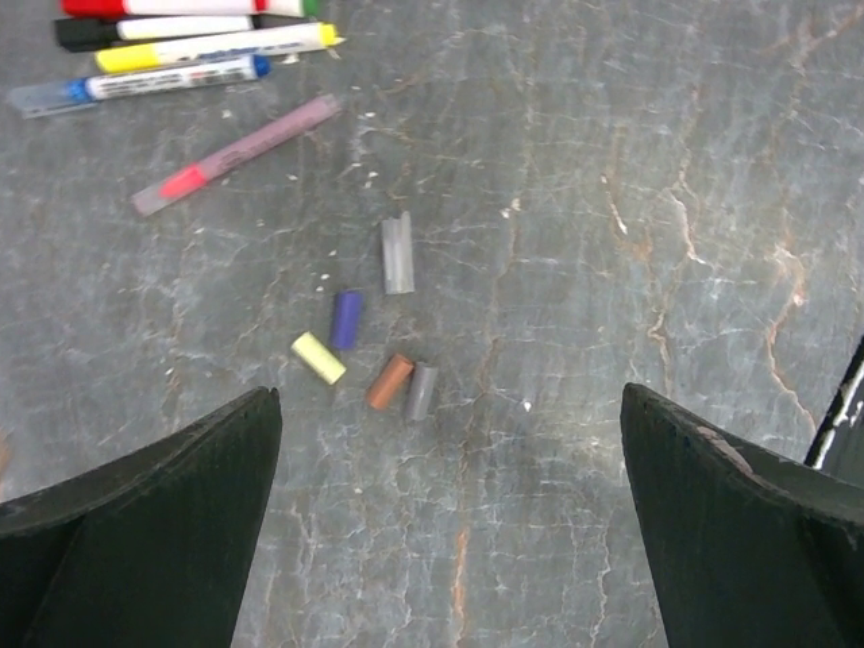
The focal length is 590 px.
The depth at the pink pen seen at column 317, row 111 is 30.0 centimetres.
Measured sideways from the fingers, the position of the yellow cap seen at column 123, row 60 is 16.8 centimetres left.
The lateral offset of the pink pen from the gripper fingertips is 6.8 centimetres left.
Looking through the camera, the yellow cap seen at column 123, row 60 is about 29.7 centimetres away.
